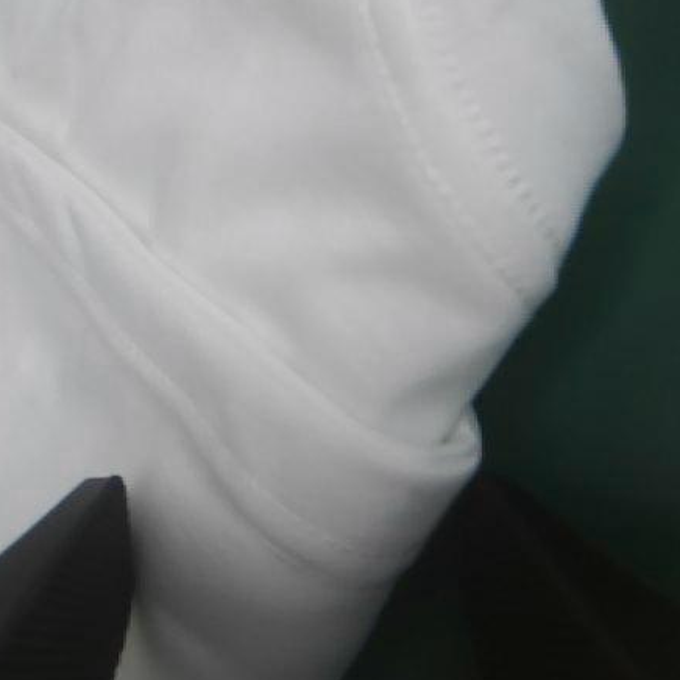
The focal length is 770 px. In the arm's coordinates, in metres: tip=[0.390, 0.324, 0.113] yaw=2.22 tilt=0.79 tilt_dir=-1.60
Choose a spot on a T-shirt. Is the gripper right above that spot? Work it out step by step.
T-shirt: pixel (255, 272)
Spot straight below the gripper: (290, 530)
Offset right in the picture: about 0.002 m
Offset up in the picture: about 0.040 m
Picture right, in the arm's axes = (cos(yaw), sin(yaw)) = (cos(2.22), sin(2.22)) = (-0.605, 0.797)
Picture up, in the arm's axes = (-sin(yaw), cos(yaw)) = (-0.797, -0.605)
Move = offset right * picture right + offset up * picture up = 0.002 * (-0.605, 0.797) + 0.040 * (-0.797, -0.605) = (-0.033, -0.023) m
New position = tip + move = (0.390, 0.324) + (-0.033, -0.023) = (0.357, 0.301) m
Distance to move = sqrt((-0.033)^2 + (-0.023)^2) = 0.040 m
Lined up (within 0.02 m)? 0.040 >= 0.02, so no
